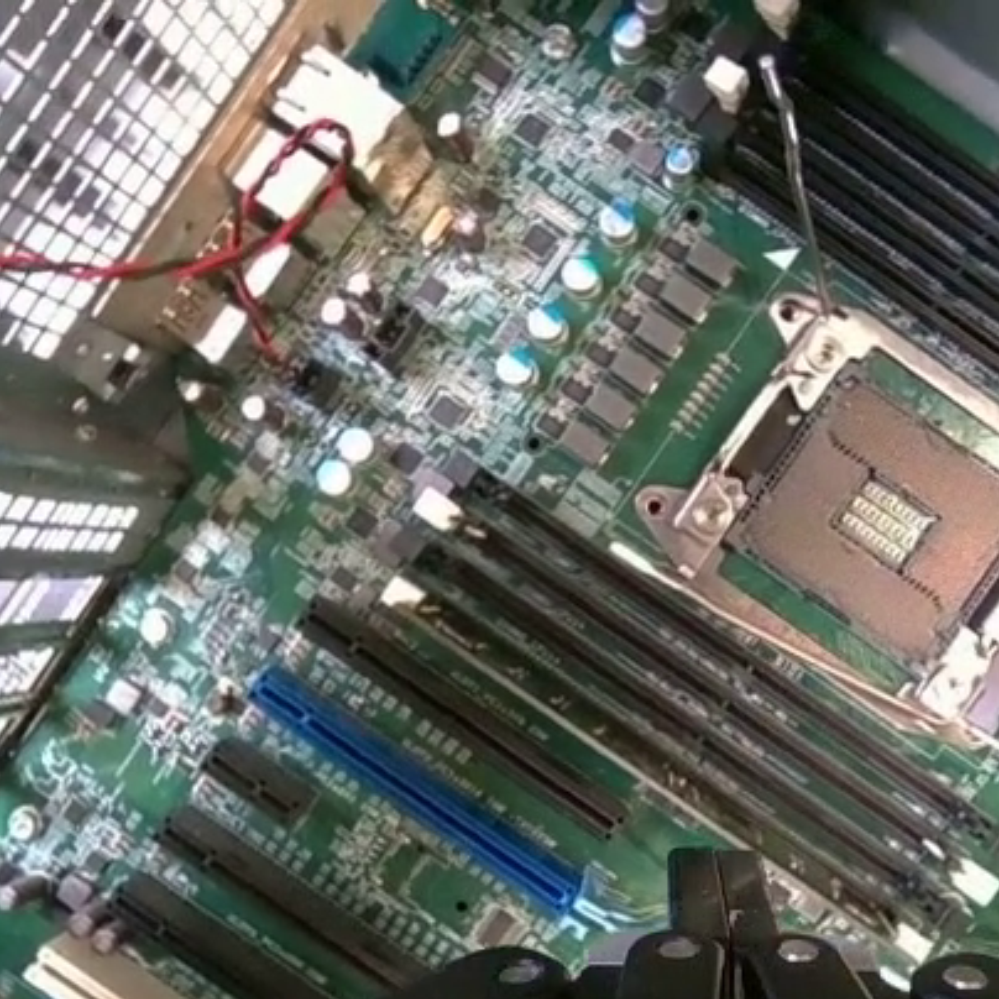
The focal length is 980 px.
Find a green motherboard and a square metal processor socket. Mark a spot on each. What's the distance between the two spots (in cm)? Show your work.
Green motherboard: at (468, 396), depth ≈ 23.4 cm
Square metal processor socket: at (879, 520), depth ≈ 23.3 cm
Offset in the image plane ≈ 10.3 cm
Depth offset = 23.4 - 23.3 = 0.1 cm
Distance = √(offset in the image plane² + depth offset²) = √(10.3² + 0.1²) = 10.3 cm
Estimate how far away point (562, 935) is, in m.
0.24
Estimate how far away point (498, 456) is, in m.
0.23
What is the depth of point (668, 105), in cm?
23.1
